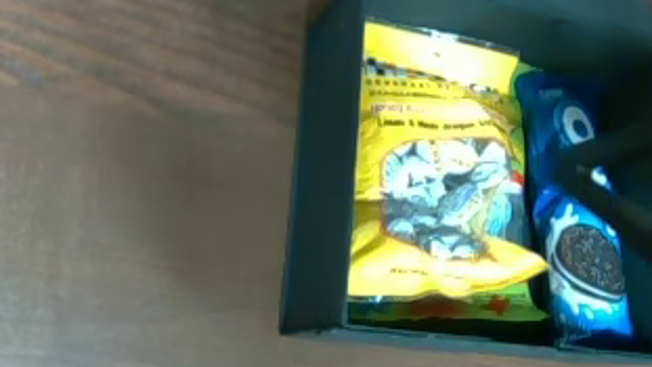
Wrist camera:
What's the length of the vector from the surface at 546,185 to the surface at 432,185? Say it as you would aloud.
three inches
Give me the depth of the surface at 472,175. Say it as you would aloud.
fifteen inches
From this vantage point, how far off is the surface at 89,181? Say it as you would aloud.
fourteen inches
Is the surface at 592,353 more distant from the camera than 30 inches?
nope
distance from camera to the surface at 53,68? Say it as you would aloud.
fourteen inches
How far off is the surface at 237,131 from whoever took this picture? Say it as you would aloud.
fifteen inches
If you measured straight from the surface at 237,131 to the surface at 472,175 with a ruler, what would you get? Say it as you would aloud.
five inches
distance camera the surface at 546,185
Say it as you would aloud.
sixteen inches
